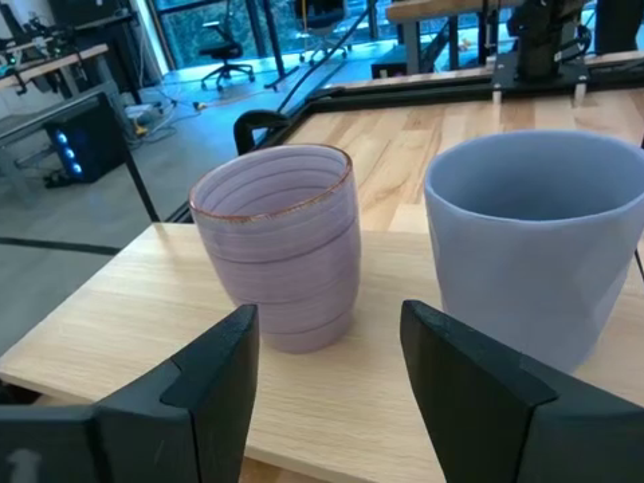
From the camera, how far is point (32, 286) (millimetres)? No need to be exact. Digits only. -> 2084
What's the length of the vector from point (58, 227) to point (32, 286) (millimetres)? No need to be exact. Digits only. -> 665
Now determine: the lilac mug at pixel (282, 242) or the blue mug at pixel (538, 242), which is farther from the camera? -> lilac mug
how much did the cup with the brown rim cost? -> Can't tell its price from a photo.
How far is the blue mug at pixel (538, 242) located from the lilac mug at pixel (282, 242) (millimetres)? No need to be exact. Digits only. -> 104
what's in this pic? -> Two cups, one purple with a brown rim and one pale blue, on a light wood surface in front of a black gripper, with a workspace behind.
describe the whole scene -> Wrist-cam style view with two black gripper fingers at the bottom, pointing toward a light wood surface with a purple cup on the left and a pale blue one on the right. Behind that there's more wood tabletop with black equipment on it. The background is a room with a grey floor, office chairs, desks and big windows.
